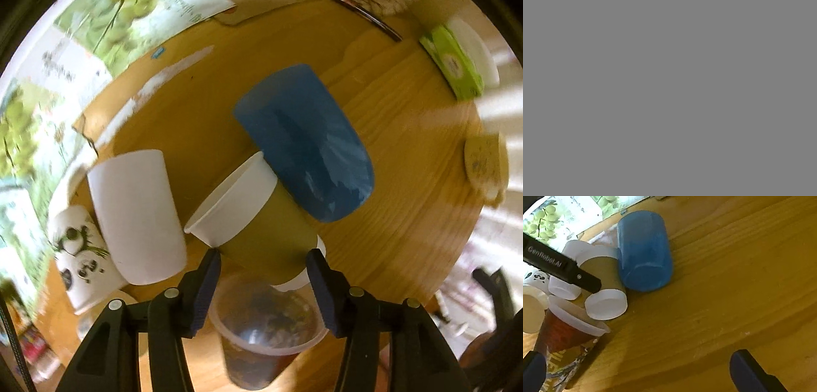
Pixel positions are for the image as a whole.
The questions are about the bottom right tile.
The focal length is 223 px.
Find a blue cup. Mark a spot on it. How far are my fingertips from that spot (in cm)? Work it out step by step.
Where the fingertips would meet: pixel (641, 349), depth ≈ 12.9 cm
Blue cup: pixel (644, 251), depth ≈ 25.6 cm
Forward = object depth − fingertip depth = 25.6 − 12.9 = 12.7 cm
Right of the fingertips ≈ 0.5 cm
Down from the fingertips ≈ -7.9 cm
Distance = √(forward² + right² + down²) = √(12.7² + 0.5² + (-7.9)²) = 15.0 cm
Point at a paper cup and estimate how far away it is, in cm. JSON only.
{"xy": [605, 300], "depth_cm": 25.6}
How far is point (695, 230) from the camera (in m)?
0.309
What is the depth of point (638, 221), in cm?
28.5
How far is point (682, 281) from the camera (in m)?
0.275
